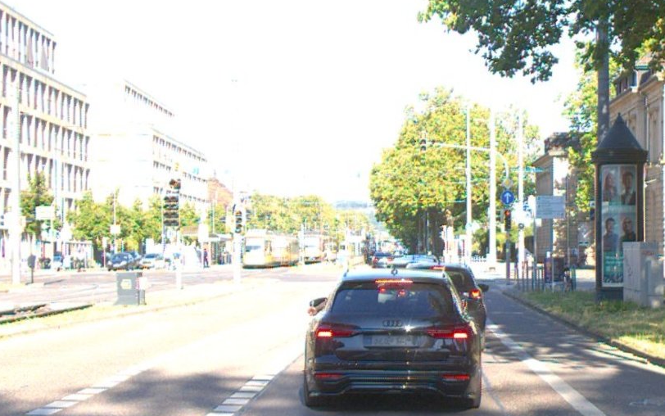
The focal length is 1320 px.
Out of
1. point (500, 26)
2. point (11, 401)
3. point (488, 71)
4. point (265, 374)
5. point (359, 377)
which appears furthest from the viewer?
point (488, 71)

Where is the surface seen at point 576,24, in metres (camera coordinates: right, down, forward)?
(5.38, -3.84, 28.94)

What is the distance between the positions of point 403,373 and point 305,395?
1.02 m

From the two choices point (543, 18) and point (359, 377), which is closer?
point (359, 377)

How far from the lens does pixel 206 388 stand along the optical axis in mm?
15830

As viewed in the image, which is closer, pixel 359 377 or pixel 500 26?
pixel 359 377

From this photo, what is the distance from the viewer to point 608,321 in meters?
28.7

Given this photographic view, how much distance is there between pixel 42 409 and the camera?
13.5m

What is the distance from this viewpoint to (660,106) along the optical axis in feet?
237

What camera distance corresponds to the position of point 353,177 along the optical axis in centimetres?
7218

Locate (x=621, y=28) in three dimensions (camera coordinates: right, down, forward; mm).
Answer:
(5968, -3547, 27145)

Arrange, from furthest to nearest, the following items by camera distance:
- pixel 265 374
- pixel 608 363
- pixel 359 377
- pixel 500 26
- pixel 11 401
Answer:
pixel 500 26
pixel 608 363
pixel 265 374
pixel 11 401
pixel 359 377

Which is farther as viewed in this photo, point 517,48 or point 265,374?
point 517,48

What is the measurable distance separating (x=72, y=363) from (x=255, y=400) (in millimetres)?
4815

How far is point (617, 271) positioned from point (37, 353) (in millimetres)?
21605

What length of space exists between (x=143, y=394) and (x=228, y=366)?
360 centimetres

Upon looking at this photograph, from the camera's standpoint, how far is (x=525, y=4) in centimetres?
2993

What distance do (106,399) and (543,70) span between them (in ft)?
62.0

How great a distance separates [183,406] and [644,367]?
26.3 ft

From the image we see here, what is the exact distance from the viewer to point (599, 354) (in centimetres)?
2187

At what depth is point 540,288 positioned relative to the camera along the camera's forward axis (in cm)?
4617

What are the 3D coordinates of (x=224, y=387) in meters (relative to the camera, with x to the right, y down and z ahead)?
(-1.28, 2.05, 15.89)

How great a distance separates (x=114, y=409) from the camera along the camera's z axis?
44.7 ft
